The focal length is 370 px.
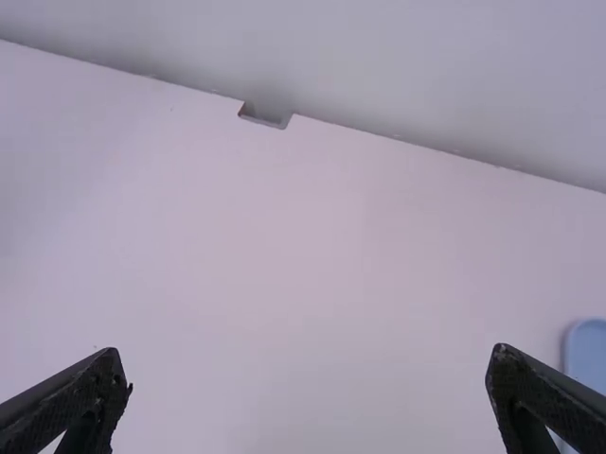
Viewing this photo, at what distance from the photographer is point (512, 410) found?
0.083 m

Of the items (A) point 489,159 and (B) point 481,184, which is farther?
(A) point 489,159

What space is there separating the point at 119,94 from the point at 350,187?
12.80 inches

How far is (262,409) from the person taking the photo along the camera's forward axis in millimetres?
300

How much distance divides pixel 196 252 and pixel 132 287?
0.067 metres

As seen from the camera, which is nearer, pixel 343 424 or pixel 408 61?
pixel 343 424

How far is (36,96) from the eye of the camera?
47.0 centimetres

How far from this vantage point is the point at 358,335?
1.096 feet

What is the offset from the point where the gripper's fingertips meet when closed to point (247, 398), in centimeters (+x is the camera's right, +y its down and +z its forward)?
(-4.7, 10.2, 20.8)

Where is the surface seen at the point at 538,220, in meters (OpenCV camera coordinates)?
(0.259, -0.012, 0.408)

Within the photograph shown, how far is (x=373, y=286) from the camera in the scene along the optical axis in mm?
359

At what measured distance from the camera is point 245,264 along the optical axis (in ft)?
1.196

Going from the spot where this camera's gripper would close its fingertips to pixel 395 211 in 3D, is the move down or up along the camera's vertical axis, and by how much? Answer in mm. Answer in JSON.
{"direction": "up", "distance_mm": 57}

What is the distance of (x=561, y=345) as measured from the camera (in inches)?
13.26

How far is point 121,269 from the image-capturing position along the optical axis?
35.5cm

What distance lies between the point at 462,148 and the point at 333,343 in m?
0.307

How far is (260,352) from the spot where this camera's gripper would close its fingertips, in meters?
0.241

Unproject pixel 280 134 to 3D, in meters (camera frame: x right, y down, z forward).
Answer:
(-0.029, -0.119, 0.456)

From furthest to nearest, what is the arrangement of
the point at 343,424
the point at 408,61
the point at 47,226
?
the point at 408,61 → the point at 47,226 → the point at 343,424

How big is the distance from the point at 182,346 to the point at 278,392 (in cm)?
9.2

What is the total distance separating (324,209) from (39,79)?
0.419m

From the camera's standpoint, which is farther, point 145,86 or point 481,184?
point 145,86

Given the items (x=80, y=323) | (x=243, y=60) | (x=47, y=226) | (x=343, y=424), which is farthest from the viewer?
(x=243, y=60)

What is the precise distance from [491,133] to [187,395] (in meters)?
0.433

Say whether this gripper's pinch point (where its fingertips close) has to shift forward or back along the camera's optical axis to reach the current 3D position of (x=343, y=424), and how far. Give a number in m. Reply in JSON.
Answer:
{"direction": "forward", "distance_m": 0.202}

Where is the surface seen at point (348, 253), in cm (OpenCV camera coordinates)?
(4.5, 2.2, 37.6)

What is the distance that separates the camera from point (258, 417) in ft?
0.972
